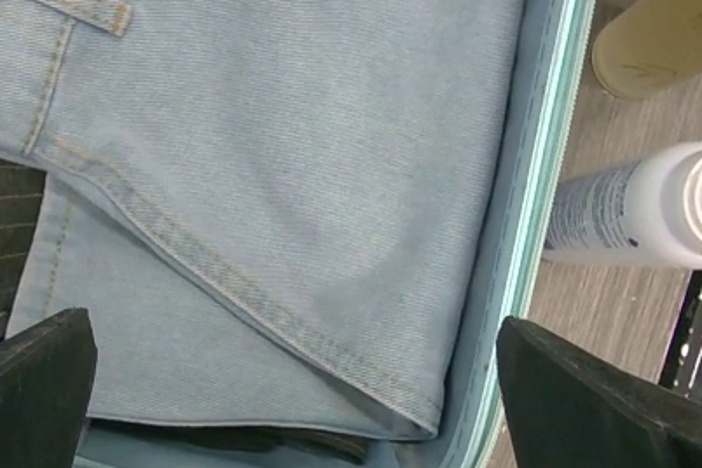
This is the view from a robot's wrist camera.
Q1. To get the garment at (243, 32) out of the picture by the shortest sideways route, do I slide it left or right?
(A) right (B) left
A1. B

Q2. Imagine arms parked at each side of the frame. Which arm, left or right, would need to stretch more to reach the garment at (243, 32)?
(A) left (B) right
A2. B

